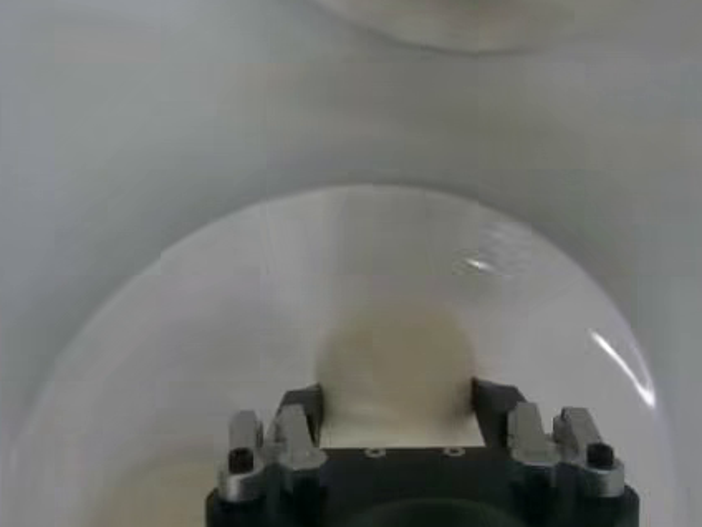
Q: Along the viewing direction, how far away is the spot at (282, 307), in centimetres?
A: It's 25.2 cm away.
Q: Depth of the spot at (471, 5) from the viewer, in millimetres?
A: Looks like 281 mm.
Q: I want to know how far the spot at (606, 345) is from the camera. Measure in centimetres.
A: Estimated at 26.4 cm.
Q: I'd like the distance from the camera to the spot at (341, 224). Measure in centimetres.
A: About 24.4 cm.
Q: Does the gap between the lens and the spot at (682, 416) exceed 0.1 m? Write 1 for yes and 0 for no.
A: 1
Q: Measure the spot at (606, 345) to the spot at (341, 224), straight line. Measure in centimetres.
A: Approximately 14.5 cm.
